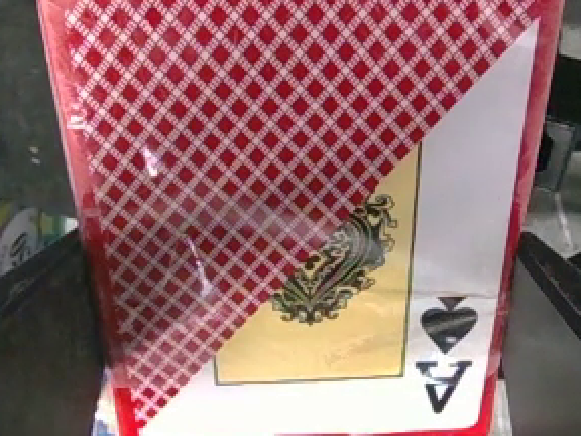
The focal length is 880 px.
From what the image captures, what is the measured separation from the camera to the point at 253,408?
151 mm

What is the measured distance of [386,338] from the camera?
5.56 inches

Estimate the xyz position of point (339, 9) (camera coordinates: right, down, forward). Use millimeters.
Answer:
(6, -26, 105)

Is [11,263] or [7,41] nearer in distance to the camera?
[7,41]

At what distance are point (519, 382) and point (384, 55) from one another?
5.3 cm

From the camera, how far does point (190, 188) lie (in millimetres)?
121

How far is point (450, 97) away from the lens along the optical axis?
4.45 inches

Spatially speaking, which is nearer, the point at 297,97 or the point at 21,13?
the point at 297,97

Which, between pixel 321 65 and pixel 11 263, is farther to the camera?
pixel 11 263

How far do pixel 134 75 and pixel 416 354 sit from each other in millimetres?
66

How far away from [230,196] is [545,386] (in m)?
0.048

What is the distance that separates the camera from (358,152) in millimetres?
118

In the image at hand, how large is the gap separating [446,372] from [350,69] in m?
0.060

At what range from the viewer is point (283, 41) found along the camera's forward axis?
10.7 centimetres

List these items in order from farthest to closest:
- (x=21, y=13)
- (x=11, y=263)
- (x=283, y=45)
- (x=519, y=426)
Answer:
(x=11, y=263) > (x=21, y=13) > (x=519, y=426) > (x=283, y=45)

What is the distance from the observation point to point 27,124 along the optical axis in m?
0.216

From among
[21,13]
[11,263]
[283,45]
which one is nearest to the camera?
[283,45]

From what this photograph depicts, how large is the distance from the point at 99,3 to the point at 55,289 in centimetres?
3.7

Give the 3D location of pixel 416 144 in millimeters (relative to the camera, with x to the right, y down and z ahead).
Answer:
(17, -10, 117)

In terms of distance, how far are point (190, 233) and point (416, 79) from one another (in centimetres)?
3.9

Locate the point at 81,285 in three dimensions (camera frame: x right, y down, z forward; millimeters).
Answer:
(-29, 9, 127)

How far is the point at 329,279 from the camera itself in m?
0.133

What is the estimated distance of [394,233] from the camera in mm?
127
